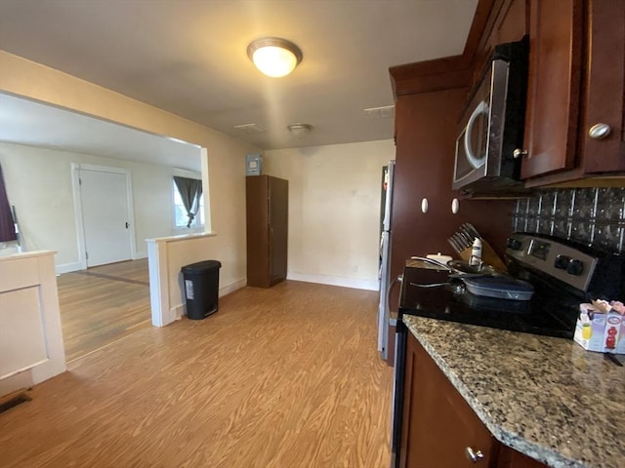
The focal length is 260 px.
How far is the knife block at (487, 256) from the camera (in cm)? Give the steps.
Endpoints: (459, 252), (507, 270)
Physical size ≈ 32.3 cm
Size in pixels = √((507 - 459)² + (270 - 252)²) = 51 px
Depth = focal length · physical size / size in pixels = 260 · 32.3 / 51 = 164.7 cm
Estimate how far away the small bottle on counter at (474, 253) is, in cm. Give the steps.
Endpoints: (476, 237), (475, 266)
Physical size ≈ 17.7 cm
Size in pixels = √((476 - 475)² + (266 - 237)²) = 29 px
Depth = focal length · physical size / size in pixels = 260 · 17.7 / 29 = 158.7 cm
